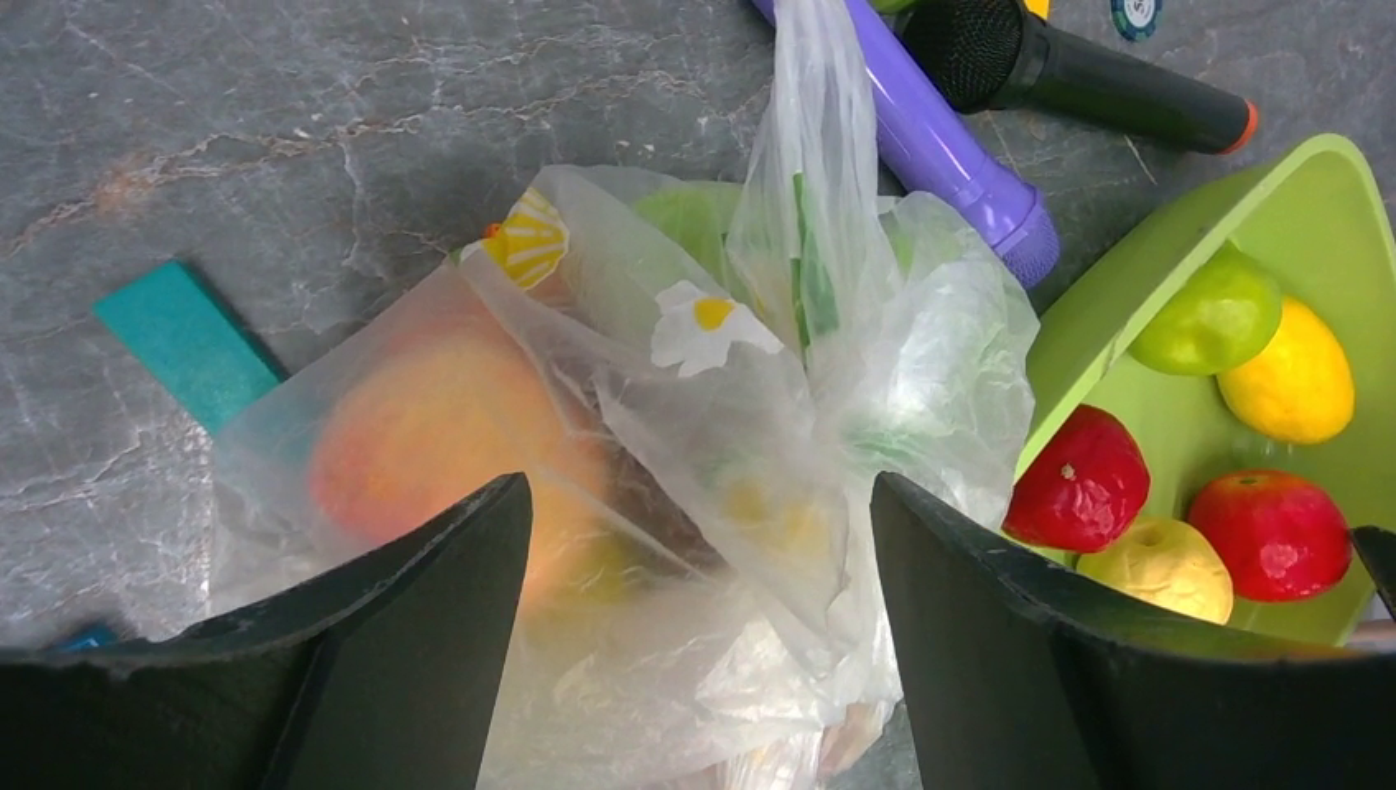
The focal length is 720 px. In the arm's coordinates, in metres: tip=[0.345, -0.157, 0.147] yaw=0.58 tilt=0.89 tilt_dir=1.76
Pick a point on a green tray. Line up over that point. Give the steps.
Green tray: at (1296, 209)
Spot straight below the gripper: (692, 482)
Offset right in the picture ~ 0.406 m
Offset up in the picture ~ 0.105 m
Picture right, in the arm's axes = (cos(yaw), sin(yaw)) = (cos(0.58), sin(0.58)) = (0.836, 0.548)
Picture up, in the arm's axes = (-sin(yaw), cos(yaw)) = (-0.548, 0.836)
Move = offset right * picture right + offset up * picture up = 0.406 * (0.836, 0.548) + 0.105 * (-0.548, 0.836) = (0.282, 0.310) m
Target = tip + move = (0.345, -0.157) + (0.282, 0.310) = (0.627, 0.153) m
Length of the move = sqrt(0.282**2 + 0.310**2) = 0.419 m
Lined up before the move (within 0.02 m)? 0.419 >= 0.02, so no
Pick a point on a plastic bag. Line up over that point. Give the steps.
Plastic bag: at (700, 349)
Spot straight below the gripper: (692, 482)
Offset right in the picture ~ 0.006 m
Offset up in the picture ~ 0.028 m
Picture right, in the arm's axes = (cos(yaw), sin(yaw)) = (cos(0.58), sin(0.58)) = (0.836, 0.548)
Picture up, in the arm's axes = (-sin(yaw), cos(yaw)) = (-0.548, 0.836)
Move = offset right * picture right + offset up * picture up = 0.006 * (0.836, 0.548) + 0.028 * (-0.548, 0.836) = (-0.010, 0.027) m
Target = tip + move = (0.345, -0.157) + (-0.010, 0.027) = (0.335, -0.130) m
Length of the move = sqrt((-0.010)**2 + 0.027**2) = 0.029 m
Lined up before the move (within 0.02 m)? 0.029 >= 0.02, so no
